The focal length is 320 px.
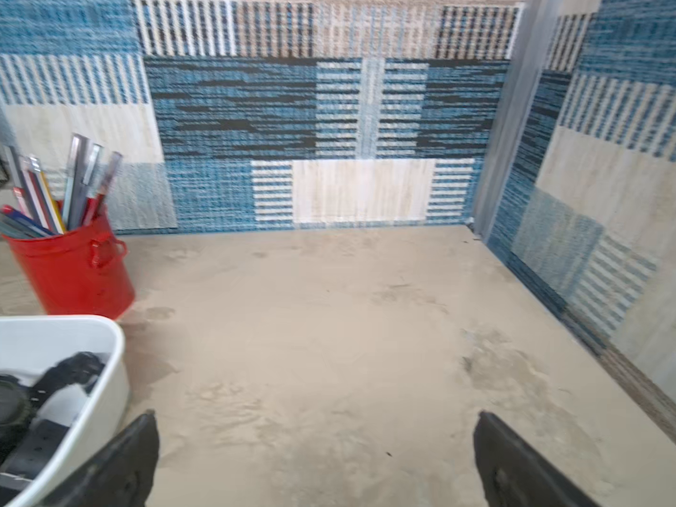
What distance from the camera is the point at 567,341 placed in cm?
38.7

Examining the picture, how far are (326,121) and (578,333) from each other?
17.63 inches

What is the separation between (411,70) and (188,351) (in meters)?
0.495

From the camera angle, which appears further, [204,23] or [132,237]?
[132,237]

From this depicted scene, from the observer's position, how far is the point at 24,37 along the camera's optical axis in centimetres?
41.2

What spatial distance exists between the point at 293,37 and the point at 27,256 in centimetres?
42.2

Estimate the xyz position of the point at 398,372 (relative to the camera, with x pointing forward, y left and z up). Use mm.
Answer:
(342, -62, -116)

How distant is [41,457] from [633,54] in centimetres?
65.4

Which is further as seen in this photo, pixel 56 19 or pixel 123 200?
pixel 123 200

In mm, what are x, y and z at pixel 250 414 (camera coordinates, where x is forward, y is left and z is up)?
(291, 81, -138)

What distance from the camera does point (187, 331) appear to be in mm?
365

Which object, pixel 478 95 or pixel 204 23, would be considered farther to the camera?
pixel 478 95

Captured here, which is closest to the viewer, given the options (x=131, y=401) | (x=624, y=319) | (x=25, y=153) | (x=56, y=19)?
(x=131, y=401)

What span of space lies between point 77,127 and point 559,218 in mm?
725

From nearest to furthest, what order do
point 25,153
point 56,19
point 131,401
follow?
point 131,401
point 56,19
point 25,153

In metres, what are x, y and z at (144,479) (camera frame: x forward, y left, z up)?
(0.086, 0.054, -0.059)

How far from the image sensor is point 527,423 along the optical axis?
306mm

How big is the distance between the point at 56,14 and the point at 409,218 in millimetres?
612

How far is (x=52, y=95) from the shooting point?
449 mm

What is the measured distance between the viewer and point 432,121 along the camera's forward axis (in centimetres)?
55.6

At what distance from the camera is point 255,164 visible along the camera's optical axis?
21.38 inches

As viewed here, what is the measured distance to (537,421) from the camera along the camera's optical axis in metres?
0.308

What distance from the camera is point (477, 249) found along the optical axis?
54.7 centimetres
